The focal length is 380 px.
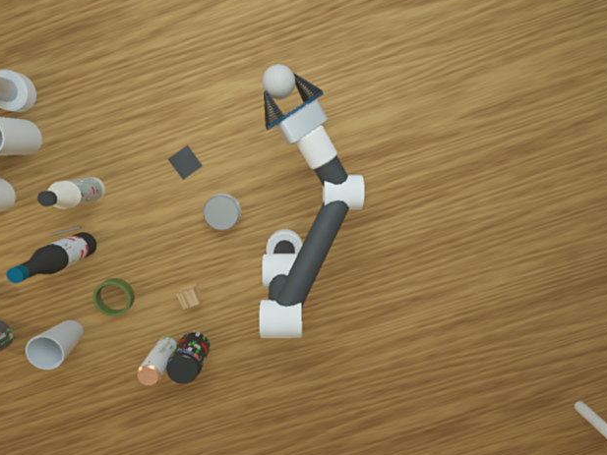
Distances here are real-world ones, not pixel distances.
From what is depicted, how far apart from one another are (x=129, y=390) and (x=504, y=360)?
1001 millimetres

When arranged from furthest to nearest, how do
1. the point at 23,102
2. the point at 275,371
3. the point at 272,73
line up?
1. the point at 275,371
2. the point at 23,102
3. the point at 272,73

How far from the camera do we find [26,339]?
96.1 centimetres

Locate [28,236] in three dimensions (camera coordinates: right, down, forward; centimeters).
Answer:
(-66.2, 2.1, 90.6)

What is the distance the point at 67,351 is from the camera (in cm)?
87.5

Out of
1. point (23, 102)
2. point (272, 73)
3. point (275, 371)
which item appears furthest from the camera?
point (275, 371)

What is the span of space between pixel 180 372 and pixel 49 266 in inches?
14.11

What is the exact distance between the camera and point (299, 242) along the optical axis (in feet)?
2.905

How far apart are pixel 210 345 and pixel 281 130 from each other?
60.2 cm

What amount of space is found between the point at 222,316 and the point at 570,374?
94.4 centimetres

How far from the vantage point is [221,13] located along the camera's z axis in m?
0.813

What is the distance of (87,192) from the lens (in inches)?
31.83

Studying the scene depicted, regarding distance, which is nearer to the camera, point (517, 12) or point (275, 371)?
point (517, 12)

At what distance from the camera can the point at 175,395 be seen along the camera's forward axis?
1.002 metres

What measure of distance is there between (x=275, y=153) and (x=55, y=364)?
709mm

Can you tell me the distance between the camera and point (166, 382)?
3.261 feet

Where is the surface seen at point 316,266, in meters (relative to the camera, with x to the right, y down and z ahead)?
(0.023, 0.071, 0.676)

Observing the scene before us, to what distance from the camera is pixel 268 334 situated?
0.652 m

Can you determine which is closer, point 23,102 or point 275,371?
point 23,102

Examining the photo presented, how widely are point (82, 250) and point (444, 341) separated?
0.913 meters

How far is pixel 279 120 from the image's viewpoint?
2.150 ft

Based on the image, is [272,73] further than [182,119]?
No

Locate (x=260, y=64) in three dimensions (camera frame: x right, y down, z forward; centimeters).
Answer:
(-9.6, -36.2, 83.5)
